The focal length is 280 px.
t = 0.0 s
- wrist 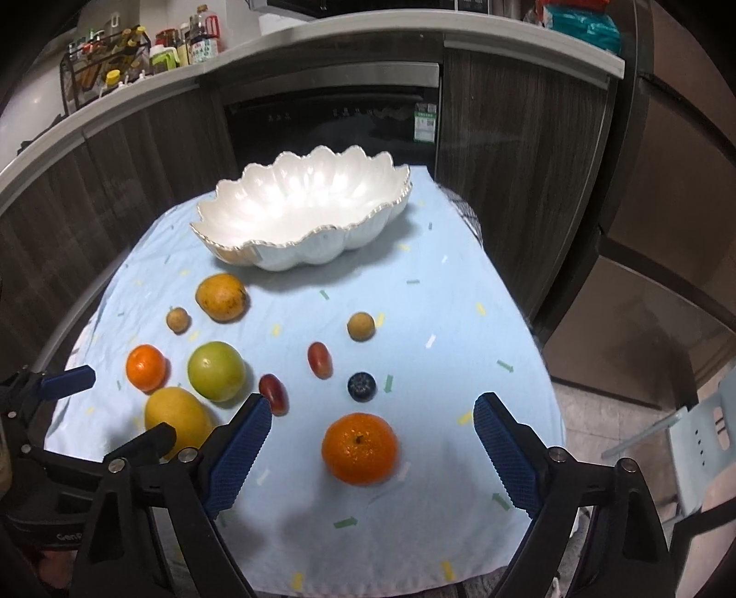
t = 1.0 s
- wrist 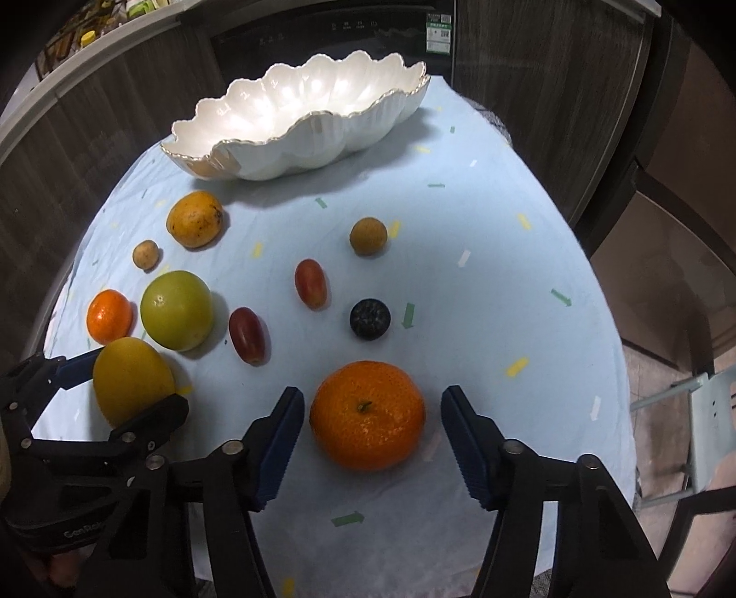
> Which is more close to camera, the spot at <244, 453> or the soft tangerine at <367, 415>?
the spot at <244, 453>
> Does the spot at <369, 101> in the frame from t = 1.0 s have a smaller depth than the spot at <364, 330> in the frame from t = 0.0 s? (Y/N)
N
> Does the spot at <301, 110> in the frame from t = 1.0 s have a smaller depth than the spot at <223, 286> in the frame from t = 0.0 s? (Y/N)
N
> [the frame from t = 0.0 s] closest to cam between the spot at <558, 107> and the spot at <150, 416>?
the spot at <150, 416>
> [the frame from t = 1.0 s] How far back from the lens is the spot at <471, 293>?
approx. 6.2 inches
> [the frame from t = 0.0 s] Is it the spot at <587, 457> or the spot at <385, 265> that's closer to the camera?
the spot at <385, 265>
